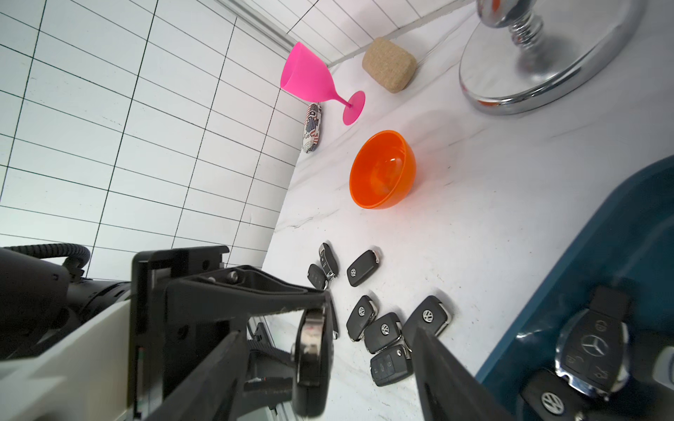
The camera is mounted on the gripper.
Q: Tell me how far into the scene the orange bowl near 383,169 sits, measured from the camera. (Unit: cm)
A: 38.3 centimetres
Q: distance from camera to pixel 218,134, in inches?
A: 27.6 inches
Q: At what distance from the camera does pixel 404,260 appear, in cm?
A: 33.8 centimetres
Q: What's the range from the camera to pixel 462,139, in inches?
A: 12.2 inches
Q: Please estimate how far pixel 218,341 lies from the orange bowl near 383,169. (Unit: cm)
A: 31.4 centimetres
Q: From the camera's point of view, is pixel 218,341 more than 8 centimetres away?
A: yes
